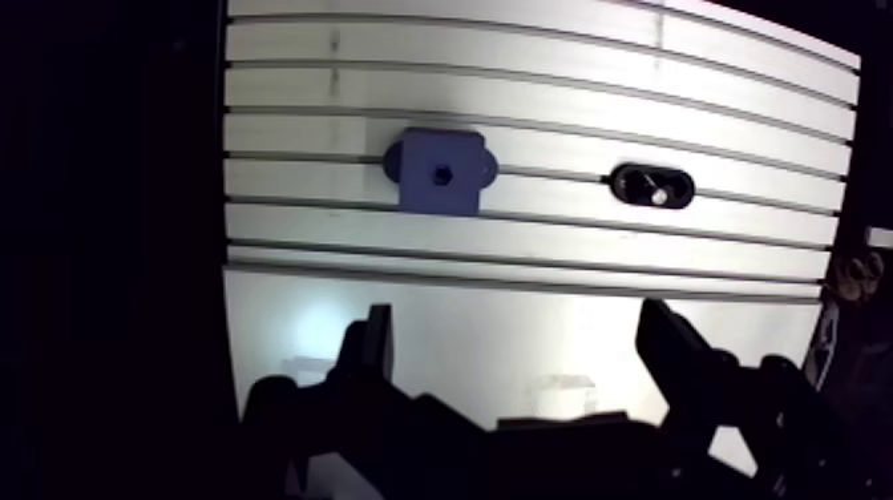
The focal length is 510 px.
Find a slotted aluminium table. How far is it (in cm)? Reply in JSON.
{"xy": [532, 119], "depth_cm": 51.2}
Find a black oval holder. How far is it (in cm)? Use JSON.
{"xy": [626, 184], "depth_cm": 52.0}
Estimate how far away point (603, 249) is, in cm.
55.6
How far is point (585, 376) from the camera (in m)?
0.596
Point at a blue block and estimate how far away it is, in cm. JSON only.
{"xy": [459, 186], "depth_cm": 46.5}
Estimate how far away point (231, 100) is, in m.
0.508
